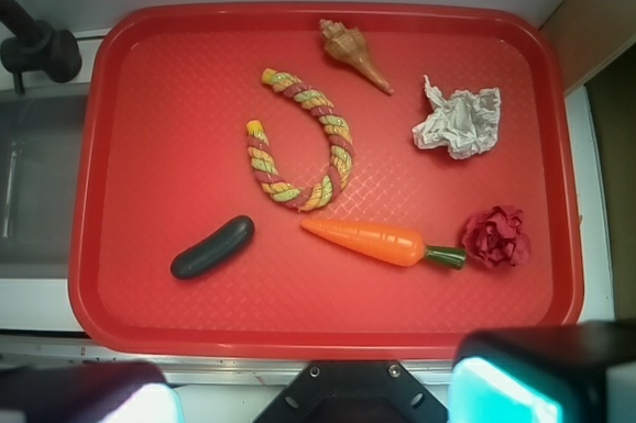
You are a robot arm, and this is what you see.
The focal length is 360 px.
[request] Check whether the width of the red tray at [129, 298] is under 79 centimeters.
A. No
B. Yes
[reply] B
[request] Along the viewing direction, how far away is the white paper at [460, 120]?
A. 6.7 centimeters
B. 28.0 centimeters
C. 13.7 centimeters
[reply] B
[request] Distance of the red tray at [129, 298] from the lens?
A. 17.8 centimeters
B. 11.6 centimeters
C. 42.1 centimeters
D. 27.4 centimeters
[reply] D
